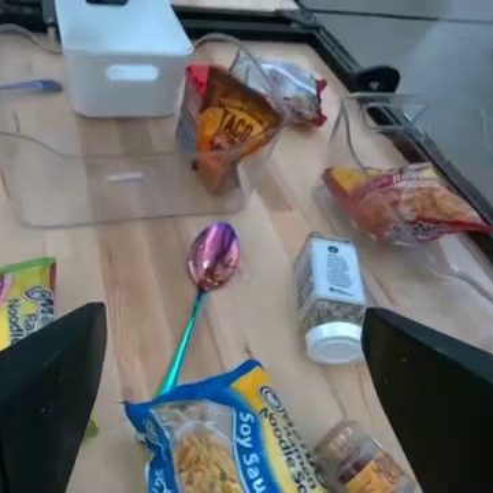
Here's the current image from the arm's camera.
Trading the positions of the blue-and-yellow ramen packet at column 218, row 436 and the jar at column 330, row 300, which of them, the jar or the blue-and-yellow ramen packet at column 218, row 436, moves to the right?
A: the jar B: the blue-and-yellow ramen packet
B
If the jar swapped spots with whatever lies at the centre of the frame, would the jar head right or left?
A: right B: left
B
